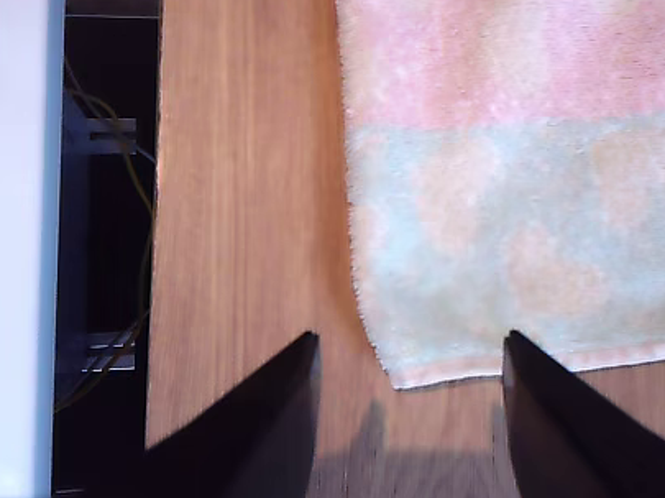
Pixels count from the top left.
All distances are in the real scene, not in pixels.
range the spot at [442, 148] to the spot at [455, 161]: 0.6 cm
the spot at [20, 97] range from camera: 24.1 cm
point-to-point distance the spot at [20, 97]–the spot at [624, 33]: 20.3 cm
